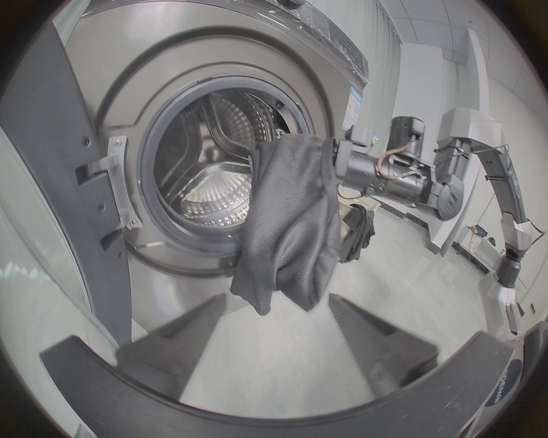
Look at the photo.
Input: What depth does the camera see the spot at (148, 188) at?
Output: 16.6 cm
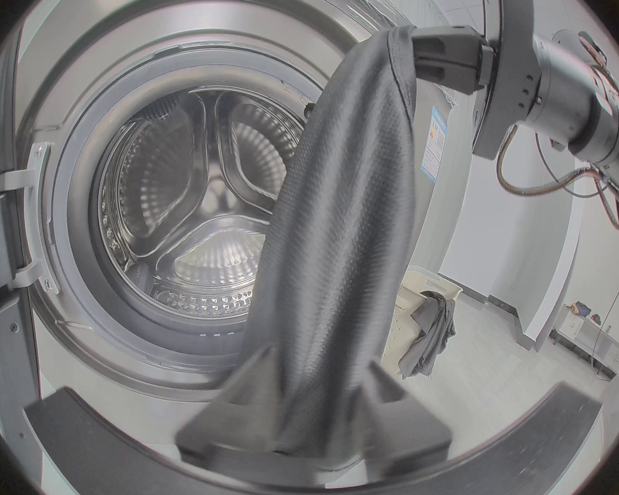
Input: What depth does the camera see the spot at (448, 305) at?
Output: 49.0 cm
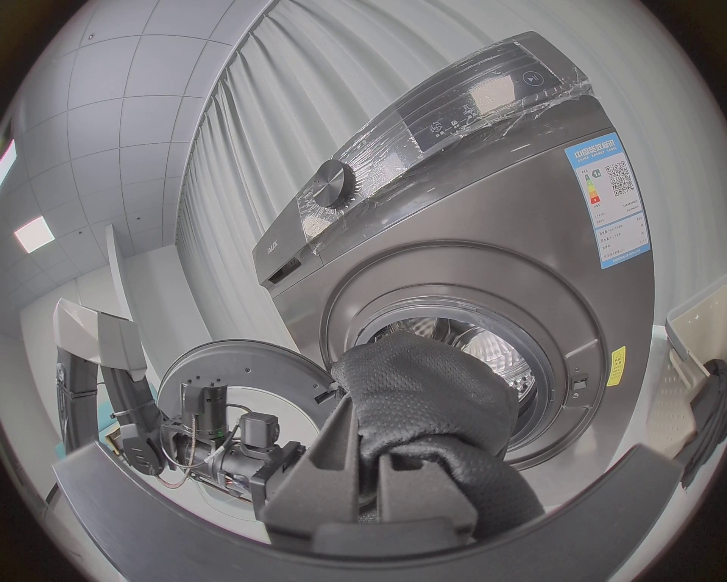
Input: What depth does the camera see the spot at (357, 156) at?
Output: 20.5 cm
